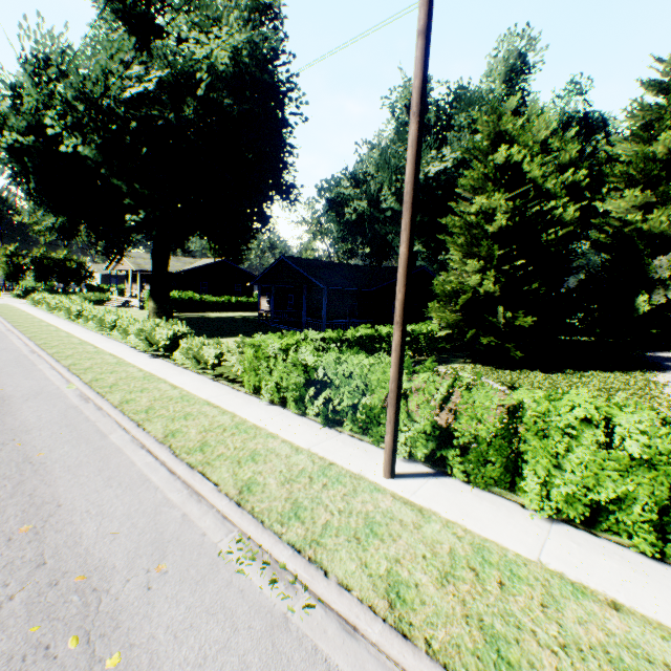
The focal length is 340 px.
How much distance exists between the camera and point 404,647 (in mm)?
3000

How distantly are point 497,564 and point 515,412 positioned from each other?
2.35 meters

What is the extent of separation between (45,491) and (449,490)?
20.6ft

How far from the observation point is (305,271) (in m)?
24.3

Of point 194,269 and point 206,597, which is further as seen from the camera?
point 194,269

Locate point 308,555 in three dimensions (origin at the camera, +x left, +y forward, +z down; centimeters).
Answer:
(32, 399, 261)

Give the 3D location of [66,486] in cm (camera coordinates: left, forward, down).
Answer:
(417, 520, 235)

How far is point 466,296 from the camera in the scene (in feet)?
50.6

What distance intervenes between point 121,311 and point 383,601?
66.5ft

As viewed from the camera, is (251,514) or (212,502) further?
(212,502)

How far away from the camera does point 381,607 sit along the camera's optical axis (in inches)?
133

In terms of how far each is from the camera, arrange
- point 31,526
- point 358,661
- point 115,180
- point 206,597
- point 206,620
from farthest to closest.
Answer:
point 115,180
point 31,526
point 206,597
point 206,620
point 358,661

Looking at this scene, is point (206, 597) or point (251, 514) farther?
point (251, 514)

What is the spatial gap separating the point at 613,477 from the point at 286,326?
2452cm

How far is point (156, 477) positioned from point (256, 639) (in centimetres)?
339

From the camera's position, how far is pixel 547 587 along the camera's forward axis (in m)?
3.71

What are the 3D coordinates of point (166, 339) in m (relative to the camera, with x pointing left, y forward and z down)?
(7.14, 14.14, 0.15)

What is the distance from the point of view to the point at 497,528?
15.2ft

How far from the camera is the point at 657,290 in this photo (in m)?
26.7

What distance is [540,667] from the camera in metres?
2.90

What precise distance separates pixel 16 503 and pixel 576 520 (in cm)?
787

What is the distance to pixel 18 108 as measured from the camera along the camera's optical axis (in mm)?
19156

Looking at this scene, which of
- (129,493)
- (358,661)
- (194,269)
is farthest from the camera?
(194,269)
